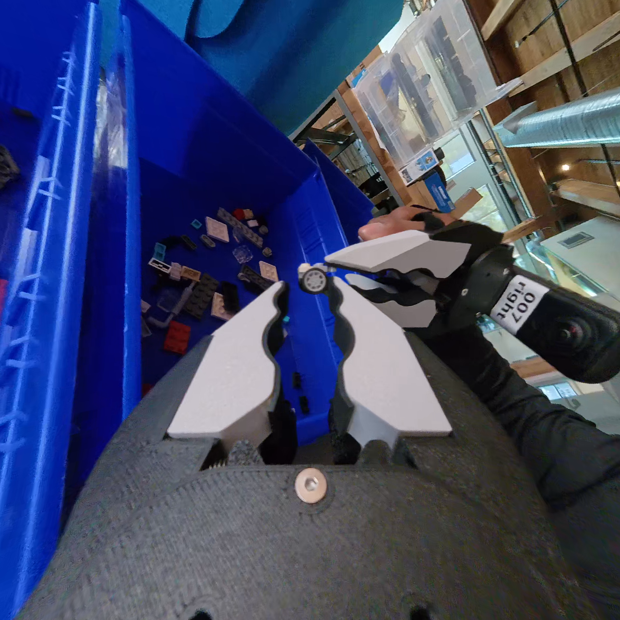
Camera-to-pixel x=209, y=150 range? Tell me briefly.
Looks like 10.3 inches.
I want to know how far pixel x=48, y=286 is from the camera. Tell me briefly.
3.3 inches, roughly.
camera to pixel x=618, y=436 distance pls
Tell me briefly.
11.6 inches, roughly.
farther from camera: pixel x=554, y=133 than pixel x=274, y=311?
Yes.
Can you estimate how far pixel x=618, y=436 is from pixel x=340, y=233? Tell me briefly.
Roughly 15.3 inches in a straight line.
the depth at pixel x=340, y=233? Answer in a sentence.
It's roughly 11.3 inches from the lens.
